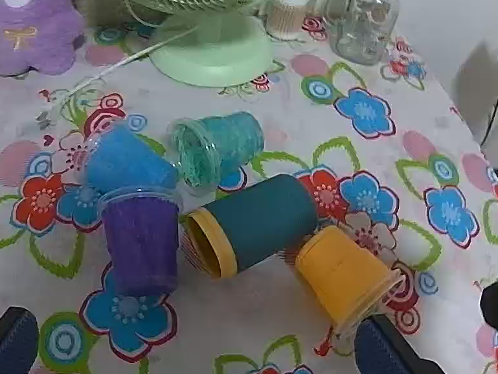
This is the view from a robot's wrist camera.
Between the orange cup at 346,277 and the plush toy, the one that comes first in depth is the orange cup.
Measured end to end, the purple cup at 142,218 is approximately 88 mm.
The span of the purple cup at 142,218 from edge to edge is 61 mm.
